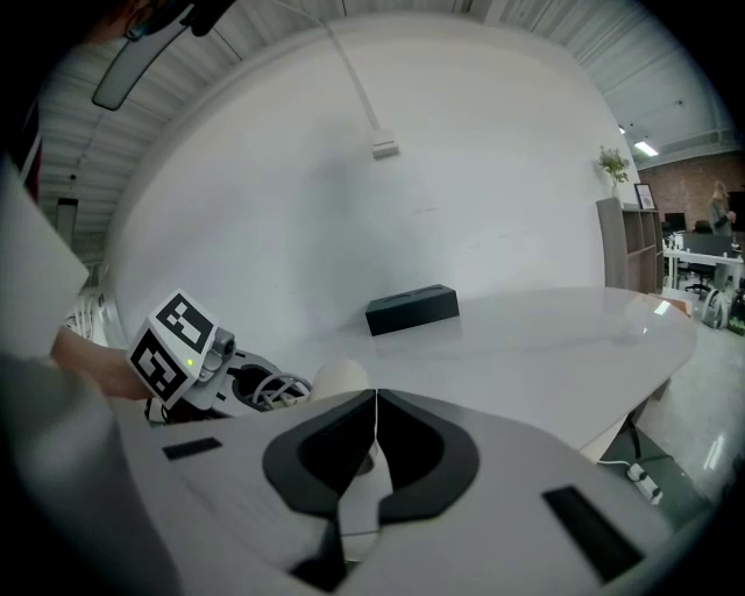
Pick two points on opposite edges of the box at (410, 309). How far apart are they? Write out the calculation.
True size ≈ 24.2 cm
Edge pixels: (366, 320), (457, 298)
Size in pixels = √((457 − 366)² + (320 − 298)²) = 94 px
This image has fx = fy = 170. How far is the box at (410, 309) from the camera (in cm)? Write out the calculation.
Depth = focal length × true size ÷ size in pixels = 170 × 24.2 ÷ 94 = 43.8 cm
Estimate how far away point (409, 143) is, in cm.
48.2
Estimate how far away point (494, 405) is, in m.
0.161
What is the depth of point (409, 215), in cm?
53.3
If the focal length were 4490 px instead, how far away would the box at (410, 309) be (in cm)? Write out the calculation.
Depth = focal length × true size ÷ size in pixels = 4490 × 24.2 ÷ 94 = 1155.9 cm
